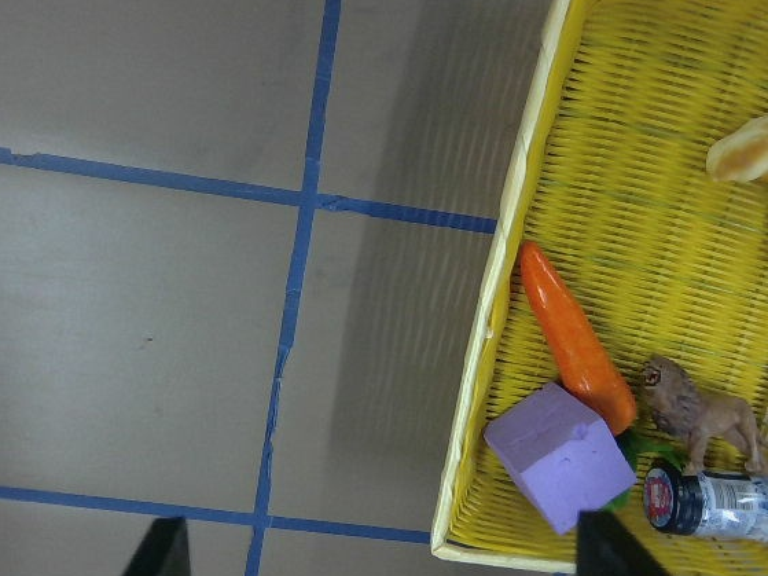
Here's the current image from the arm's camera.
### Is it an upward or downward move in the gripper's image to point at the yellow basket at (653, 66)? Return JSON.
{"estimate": "up"}

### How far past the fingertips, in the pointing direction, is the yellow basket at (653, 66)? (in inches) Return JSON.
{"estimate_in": 10.2}

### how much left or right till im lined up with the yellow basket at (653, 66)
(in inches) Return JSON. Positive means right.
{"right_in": 7.4}

